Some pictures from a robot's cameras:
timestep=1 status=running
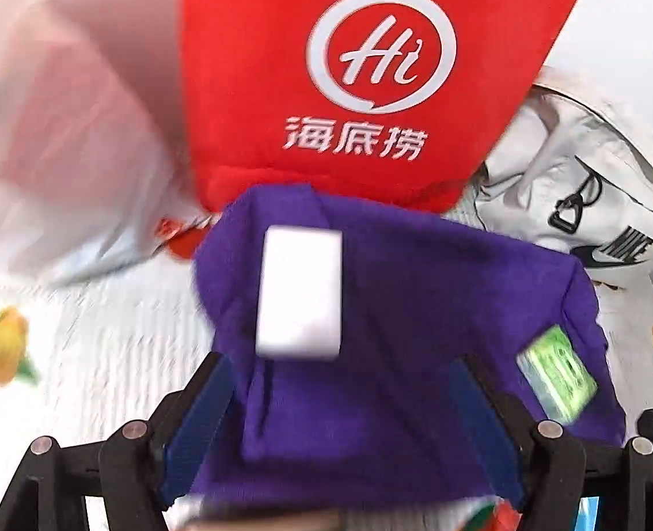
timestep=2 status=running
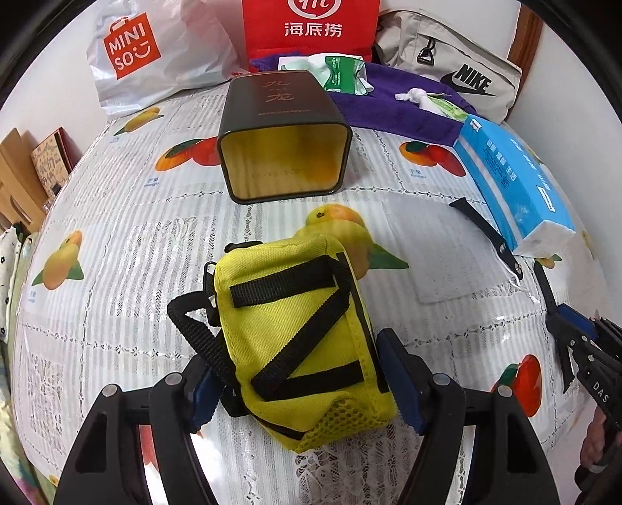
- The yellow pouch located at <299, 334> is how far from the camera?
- about 0.105 m
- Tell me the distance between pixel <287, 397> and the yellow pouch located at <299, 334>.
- about 0.030 m
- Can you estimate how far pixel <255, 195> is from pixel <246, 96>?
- about 0.075 m
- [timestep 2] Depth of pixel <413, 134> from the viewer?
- about 0.221 m
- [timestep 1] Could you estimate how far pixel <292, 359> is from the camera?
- about 0.228 m
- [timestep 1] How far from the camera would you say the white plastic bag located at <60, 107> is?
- about 0.126 m
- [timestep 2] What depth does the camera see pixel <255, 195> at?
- about 0.161 m
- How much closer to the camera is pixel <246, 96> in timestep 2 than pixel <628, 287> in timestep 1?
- 0.224 m
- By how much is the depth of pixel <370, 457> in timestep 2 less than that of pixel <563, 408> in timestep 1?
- 0.128 m
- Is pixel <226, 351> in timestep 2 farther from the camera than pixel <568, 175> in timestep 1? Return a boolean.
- false
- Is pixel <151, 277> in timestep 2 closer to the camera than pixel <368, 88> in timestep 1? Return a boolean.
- true
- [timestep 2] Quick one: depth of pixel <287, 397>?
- about 0.096 m
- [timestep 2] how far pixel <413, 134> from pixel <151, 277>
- about 0.289 m
